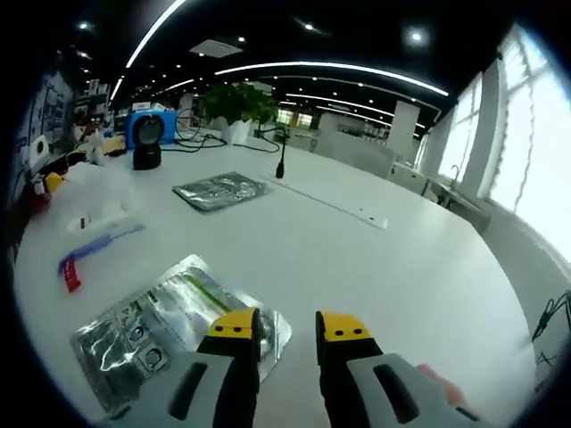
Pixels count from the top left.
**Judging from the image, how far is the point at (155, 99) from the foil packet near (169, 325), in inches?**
About 302.6 inches.

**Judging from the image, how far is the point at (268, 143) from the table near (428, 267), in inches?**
About 38.2 inches.

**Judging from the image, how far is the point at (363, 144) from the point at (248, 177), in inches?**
About 30.4 inches.

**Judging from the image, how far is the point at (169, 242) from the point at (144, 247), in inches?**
About 1.3 inches.

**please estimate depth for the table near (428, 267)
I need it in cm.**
About 23.2 centimeters.

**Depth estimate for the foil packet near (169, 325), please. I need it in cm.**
About 9.6 centimeters.

